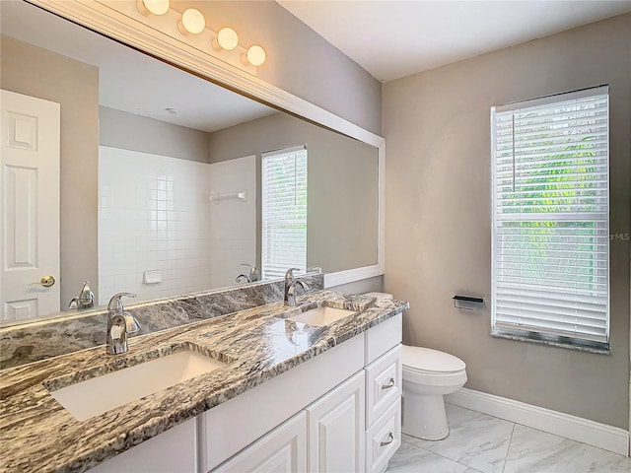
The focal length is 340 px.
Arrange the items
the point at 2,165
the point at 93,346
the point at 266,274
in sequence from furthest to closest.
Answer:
the point at 266,274 > the point at 93,346 > the point at 2,165

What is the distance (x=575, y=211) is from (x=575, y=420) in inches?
49.0

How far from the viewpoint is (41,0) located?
39.1 inches

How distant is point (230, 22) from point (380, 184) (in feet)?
5.16

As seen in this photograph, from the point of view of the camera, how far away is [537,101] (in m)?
2.13

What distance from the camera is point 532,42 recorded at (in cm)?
212

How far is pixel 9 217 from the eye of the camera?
93cm

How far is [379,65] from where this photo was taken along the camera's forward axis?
8.00 ft

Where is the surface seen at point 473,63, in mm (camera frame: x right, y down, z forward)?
(1088, -1189, 2338)

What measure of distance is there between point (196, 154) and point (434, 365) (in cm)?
176

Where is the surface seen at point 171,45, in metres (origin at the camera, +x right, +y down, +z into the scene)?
(-0.55, -0.73, 1.29)

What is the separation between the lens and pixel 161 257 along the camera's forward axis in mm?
1340

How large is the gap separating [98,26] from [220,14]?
545mm

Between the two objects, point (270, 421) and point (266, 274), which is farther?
point (266, 274)

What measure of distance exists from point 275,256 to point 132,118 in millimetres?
941

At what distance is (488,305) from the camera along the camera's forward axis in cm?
230

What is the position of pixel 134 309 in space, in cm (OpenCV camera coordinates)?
(-65, 26, 122)

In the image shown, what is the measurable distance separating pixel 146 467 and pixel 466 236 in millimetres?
2224

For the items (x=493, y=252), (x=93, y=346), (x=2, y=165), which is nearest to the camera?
(x=2, y=165)

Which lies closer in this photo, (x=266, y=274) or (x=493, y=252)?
(x=266, y=274)

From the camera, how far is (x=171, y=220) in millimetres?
1370

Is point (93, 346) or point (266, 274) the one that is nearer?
point (93, 346)

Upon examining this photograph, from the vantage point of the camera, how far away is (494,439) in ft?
6.64
